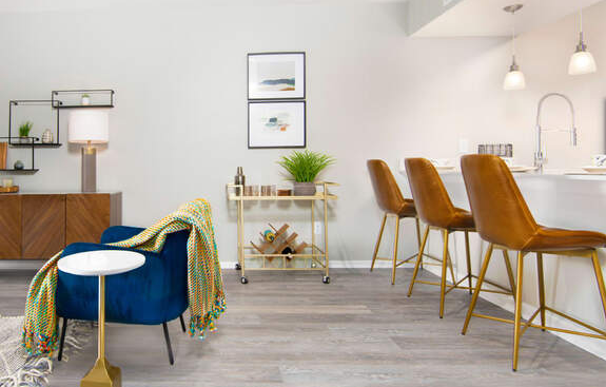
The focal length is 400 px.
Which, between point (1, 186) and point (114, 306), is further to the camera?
point (1, 186)

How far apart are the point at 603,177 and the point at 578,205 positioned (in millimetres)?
332

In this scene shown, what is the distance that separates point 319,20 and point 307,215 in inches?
74.1

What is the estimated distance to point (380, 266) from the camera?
153 inches

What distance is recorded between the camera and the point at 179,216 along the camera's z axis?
1.73m

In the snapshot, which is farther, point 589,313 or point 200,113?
point 200,113

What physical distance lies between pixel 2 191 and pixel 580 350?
14.5 feet

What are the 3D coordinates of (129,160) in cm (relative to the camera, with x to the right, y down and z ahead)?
(-168, -32, 381)

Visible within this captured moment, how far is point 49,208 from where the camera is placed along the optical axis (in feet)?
11.1

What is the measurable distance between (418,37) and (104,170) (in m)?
3.29

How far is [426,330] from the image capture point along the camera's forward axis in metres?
2.32

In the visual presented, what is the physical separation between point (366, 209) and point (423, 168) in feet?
4.58

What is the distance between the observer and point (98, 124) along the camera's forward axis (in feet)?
11.5

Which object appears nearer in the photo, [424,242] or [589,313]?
[589,313]

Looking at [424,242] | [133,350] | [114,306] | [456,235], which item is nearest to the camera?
[114,306]

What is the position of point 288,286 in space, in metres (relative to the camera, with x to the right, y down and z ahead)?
(-0.12, 0.75, 3.26)

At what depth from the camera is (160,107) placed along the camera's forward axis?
380cm

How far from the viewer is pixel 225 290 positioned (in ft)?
10.2

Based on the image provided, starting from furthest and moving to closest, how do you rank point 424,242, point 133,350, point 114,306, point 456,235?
point 456,235, point 424,242, point 133,350, point 114,306

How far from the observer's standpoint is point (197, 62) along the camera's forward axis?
12.4 feet

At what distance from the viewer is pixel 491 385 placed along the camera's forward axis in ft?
5.69

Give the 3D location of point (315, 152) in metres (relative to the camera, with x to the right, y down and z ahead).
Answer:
(0.12, -0.40, 3.87)

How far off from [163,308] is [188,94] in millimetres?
2556
